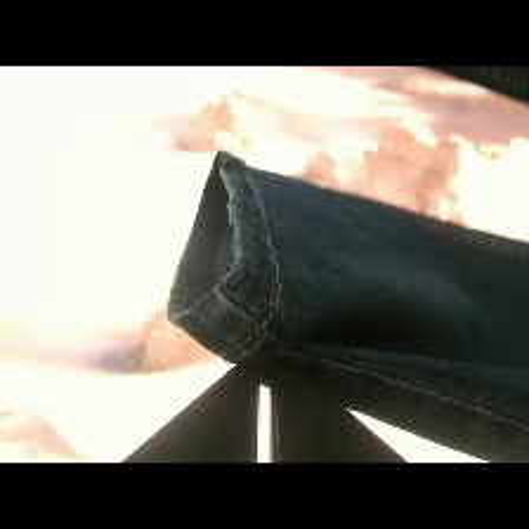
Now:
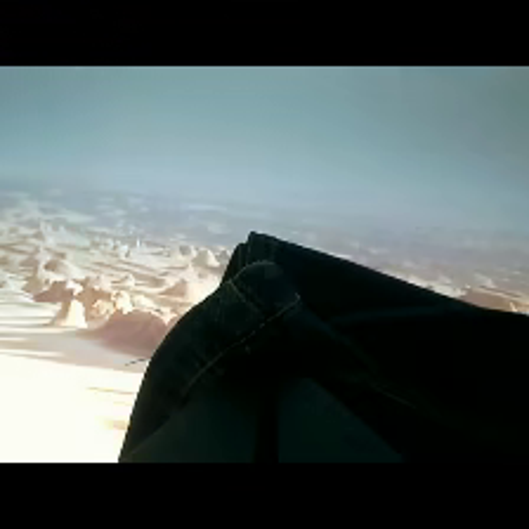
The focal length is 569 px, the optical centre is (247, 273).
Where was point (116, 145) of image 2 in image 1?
out of view
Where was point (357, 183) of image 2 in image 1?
out of view
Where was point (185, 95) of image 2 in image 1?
out of view
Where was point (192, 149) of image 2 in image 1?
out of view
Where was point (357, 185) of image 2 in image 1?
out of view
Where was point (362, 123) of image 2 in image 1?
out of view
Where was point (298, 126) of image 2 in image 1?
out of view
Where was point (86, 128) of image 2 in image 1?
out of view
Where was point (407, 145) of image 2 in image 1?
out of view
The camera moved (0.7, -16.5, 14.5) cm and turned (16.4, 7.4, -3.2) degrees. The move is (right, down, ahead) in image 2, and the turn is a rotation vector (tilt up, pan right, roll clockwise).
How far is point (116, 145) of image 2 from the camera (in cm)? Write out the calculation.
In image 1: out of view, so can't triangulate
Estimated depth ≈ 43.0 cm
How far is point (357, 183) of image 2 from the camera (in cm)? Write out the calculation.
In image 1: out of view, so can't triangulate
Estimated depth ≈ 41.9 cm
